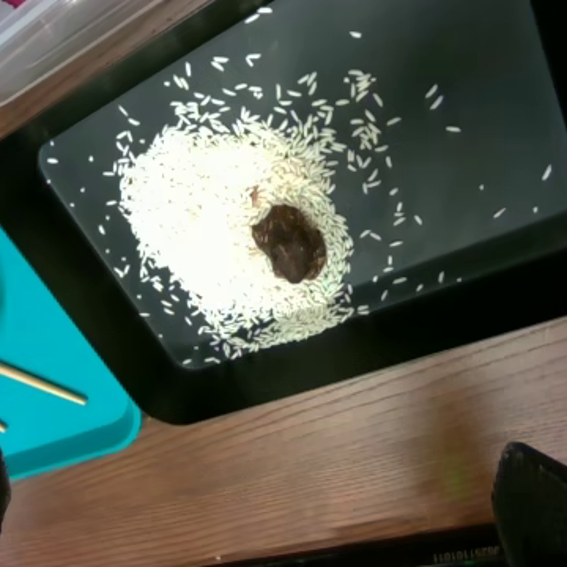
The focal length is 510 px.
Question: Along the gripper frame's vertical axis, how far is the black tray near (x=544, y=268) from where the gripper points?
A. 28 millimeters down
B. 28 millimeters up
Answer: A

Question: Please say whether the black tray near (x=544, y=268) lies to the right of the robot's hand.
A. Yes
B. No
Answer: A

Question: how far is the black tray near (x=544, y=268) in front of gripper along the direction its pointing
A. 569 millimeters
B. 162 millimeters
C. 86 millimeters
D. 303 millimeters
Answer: B

